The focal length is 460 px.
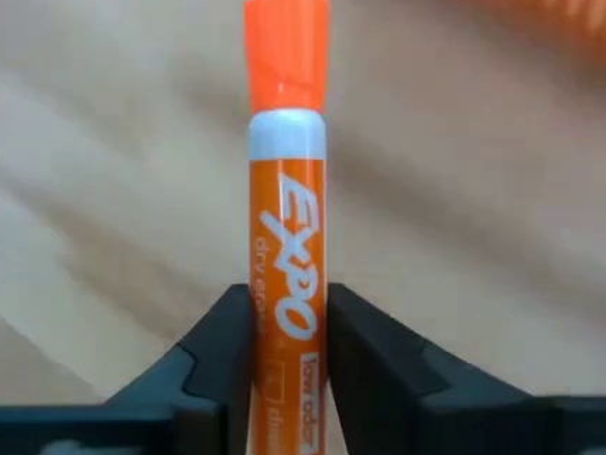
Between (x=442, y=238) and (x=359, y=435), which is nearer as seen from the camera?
(x=359, y=435)

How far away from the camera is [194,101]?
17.3cm

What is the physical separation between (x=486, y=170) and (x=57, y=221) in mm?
161

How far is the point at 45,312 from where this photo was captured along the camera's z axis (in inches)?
6.72

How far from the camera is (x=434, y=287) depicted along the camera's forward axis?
0.524 feet

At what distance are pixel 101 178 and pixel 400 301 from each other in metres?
0.12

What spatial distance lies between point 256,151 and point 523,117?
0.11 metres

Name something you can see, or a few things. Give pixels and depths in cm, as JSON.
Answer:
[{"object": "orange marker", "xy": [286, 247], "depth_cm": 9.3}]

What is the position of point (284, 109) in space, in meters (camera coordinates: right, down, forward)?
(-0.004, -0.024, 0.094)

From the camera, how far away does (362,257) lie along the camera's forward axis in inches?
6.41

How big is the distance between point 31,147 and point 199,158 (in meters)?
0.07

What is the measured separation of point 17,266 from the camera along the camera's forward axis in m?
0.17

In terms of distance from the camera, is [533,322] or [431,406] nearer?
[431,406]

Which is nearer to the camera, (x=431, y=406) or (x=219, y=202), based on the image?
(x=431, y=406)

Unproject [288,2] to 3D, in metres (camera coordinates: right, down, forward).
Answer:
(-0.003, -0.046, 0.093)

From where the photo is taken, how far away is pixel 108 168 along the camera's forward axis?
174 mm

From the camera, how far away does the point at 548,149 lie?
0.528 feet

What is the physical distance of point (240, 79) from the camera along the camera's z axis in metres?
0.17
